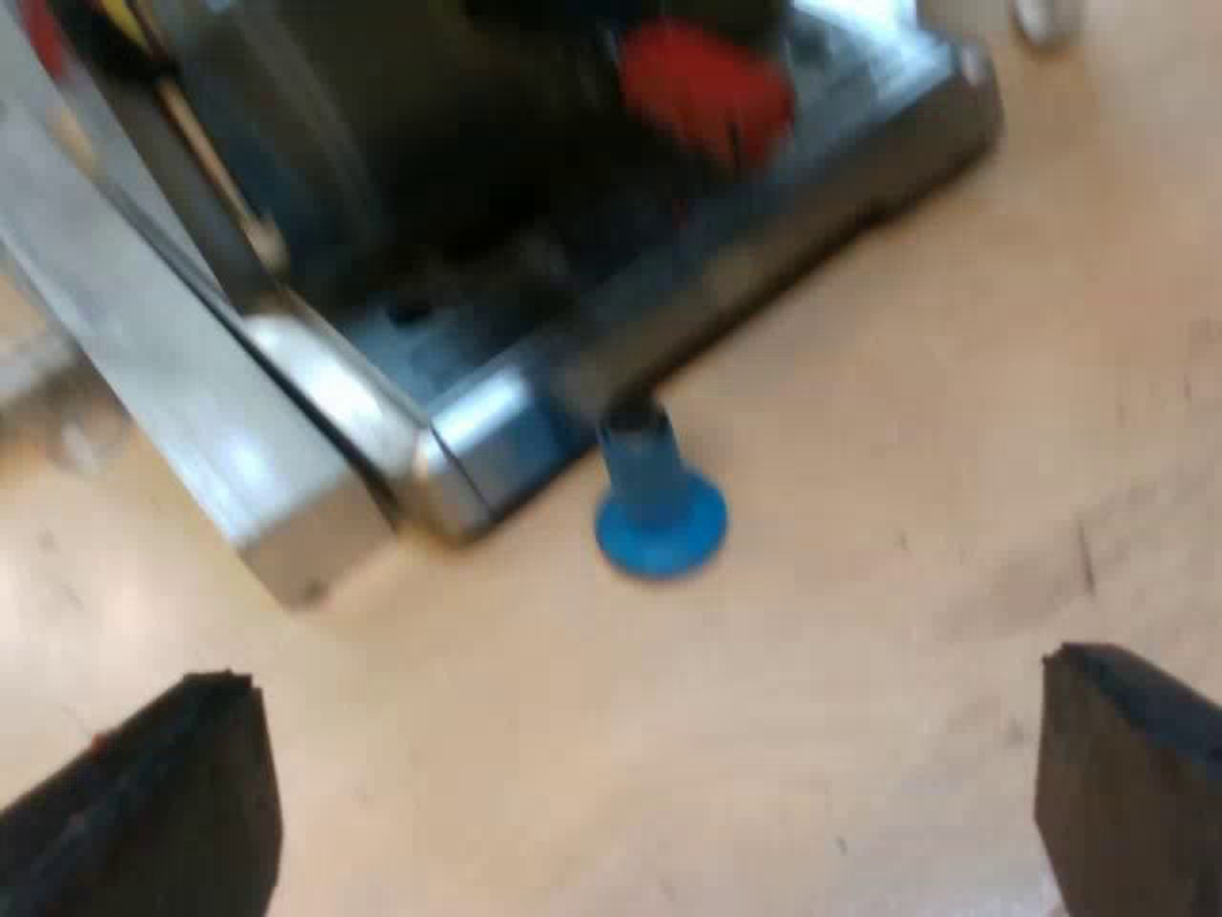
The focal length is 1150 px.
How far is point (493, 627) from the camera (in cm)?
43.3
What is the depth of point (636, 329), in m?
0.45
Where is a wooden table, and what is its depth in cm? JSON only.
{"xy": [917, 497], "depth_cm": 43.2}
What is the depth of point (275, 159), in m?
0.45
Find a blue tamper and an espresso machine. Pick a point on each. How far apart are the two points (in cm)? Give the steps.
Blue tamper: pixel (659, 507), depth ≈ 40.8 cm
Espresso machine: pixel (306, 411), depth ≈ 45.9 cm
Difference in the image plane ≈ 14.3 cm
Depth difference = 45.9 - 40.8 = 5.1 cm
Total distance = sqrt(difference in the image plane^2 + depth difference^2) = sqrt(14.3^2 + 5.1^2) = 15.2 cm
